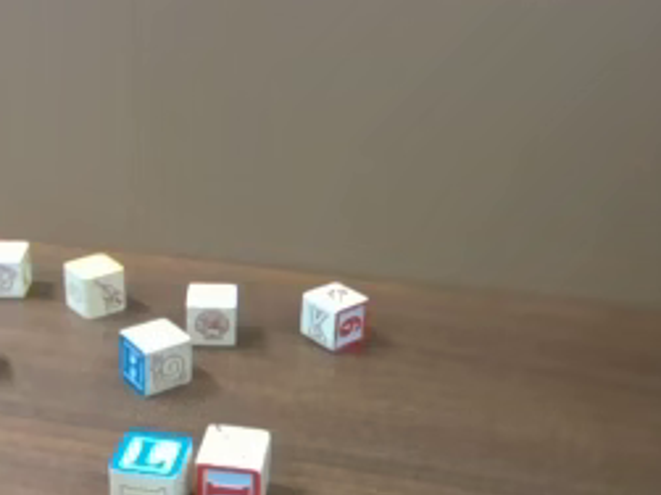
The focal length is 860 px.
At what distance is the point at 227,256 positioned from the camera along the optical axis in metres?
0.65

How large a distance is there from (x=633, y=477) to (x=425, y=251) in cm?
23.9

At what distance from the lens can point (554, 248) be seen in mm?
615

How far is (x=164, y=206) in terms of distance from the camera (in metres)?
0.64

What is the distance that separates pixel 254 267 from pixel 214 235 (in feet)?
0.12

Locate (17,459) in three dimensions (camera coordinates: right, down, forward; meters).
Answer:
(-0.154, 0.104, 0.407)

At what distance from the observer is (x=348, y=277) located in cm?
63.2

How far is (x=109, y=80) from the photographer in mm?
604

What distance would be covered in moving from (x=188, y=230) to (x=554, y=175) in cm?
26.6

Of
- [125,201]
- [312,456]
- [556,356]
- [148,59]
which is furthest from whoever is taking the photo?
[125,201]

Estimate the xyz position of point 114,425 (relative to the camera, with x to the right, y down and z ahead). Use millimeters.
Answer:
(-114, 94, 439)

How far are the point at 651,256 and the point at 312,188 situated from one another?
243 millimetres

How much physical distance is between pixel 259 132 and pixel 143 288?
0.447 feet

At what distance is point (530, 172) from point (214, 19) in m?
0.24

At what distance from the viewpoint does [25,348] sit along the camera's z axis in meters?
0.50

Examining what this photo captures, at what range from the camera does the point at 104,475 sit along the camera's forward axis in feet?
1.32

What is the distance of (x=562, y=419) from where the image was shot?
1.570 ft

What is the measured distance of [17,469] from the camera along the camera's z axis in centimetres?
40.0

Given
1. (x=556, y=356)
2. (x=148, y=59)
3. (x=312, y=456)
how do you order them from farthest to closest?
(x=148, y=59)
(x=556, y=356)
(x=312, y=456)

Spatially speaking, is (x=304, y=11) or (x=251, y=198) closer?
(x=304, y=11)

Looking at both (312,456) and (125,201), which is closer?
(312,456)

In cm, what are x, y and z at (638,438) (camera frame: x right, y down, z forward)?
(16.7, 10.4, 46.7)

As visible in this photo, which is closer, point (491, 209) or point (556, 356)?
point (556, 356)
